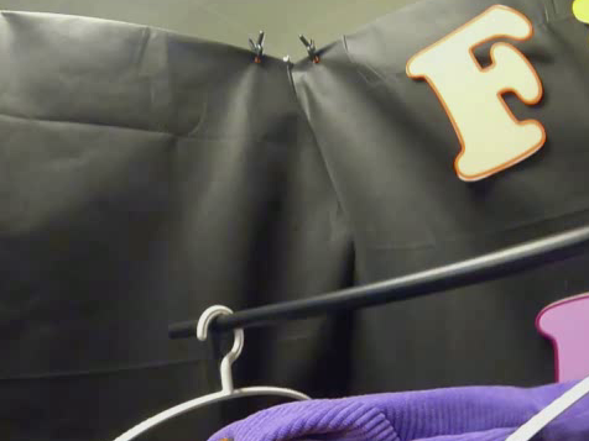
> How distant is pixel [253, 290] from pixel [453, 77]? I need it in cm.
roughly 54.0 cm
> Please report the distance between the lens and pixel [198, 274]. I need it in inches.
roughly 19.8 in
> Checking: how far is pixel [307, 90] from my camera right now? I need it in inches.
roughly 35.5 in
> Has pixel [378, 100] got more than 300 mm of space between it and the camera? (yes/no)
yes
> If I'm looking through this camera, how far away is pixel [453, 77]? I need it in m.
roughly 0.628 m
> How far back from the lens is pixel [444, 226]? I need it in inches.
roughly 23.8 in
